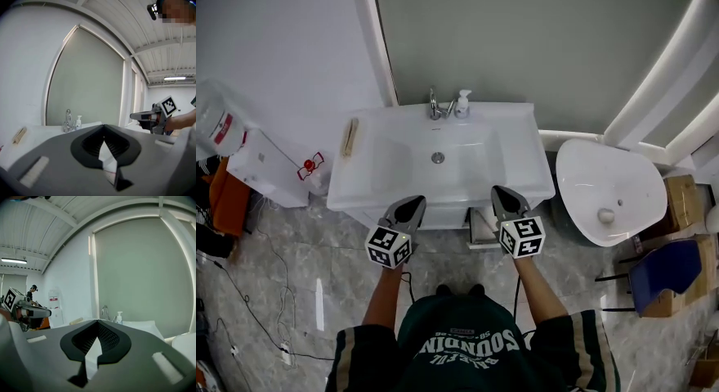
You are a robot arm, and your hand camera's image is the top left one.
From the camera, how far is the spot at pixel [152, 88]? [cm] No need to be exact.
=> Approximately 289 centimeters
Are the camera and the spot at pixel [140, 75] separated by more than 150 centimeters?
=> Yes
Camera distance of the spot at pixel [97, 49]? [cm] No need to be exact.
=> Approximately 94 centimeters
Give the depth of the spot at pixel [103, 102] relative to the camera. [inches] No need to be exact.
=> Approximately 42 inches
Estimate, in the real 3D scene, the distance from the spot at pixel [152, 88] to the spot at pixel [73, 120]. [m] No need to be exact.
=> Approximately 4.60 meters
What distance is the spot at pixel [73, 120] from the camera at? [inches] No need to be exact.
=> Approximately 29 inches
